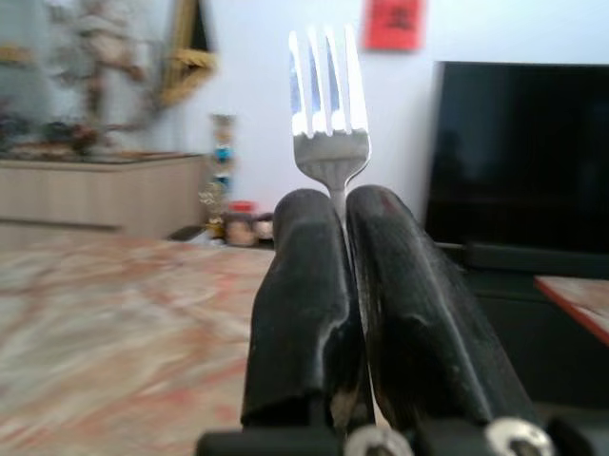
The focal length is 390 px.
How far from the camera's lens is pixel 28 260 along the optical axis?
78.6 centimetres

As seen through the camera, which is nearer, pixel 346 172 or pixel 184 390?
pixel 346 172

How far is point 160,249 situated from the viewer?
86.5 cm

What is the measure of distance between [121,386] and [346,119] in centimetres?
39.2

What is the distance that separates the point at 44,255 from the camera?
0.81m

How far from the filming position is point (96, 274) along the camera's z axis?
0.72 meters

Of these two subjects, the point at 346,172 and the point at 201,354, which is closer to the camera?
the point at 346,172

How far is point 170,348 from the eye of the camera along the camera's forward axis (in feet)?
1.51

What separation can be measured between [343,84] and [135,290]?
1.995 ft

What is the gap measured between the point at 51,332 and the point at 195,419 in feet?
0.89

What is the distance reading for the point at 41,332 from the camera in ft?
1.59

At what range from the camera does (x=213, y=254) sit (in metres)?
0.85

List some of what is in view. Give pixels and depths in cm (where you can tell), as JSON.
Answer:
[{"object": "black screen", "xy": [519, 153]}, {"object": "fork", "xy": [332, 152], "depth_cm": 11.0}]

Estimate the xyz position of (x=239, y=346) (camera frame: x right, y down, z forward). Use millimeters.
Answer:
(-79, 151, 468)

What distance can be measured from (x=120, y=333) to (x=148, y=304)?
8.9cm

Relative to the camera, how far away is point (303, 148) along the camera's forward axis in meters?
0.11

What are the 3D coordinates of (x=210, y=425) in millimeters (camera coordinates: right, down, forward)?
(-83, 181, 339)

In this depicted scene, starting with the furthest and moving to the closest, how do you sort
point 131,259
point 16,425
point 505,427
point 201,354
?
point 131,259 → point 201,354 → point 16,425 → point 505,427
